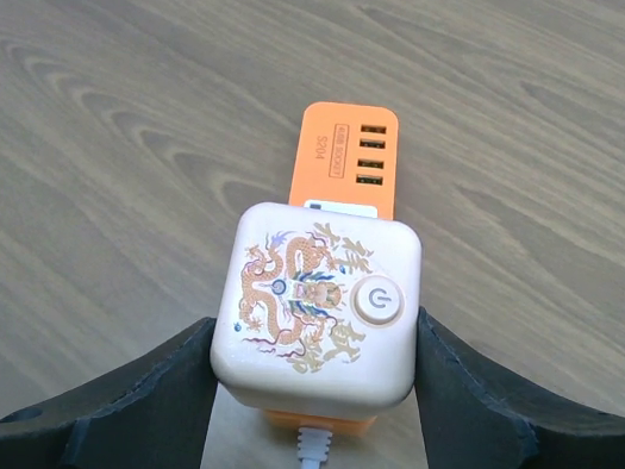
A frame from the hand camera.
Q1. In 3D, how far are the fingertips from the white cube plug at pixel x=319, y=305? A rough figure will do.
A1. about 2 cm

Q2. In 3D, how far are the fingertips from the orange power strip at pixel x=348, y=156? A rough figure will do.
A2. about 11 cm

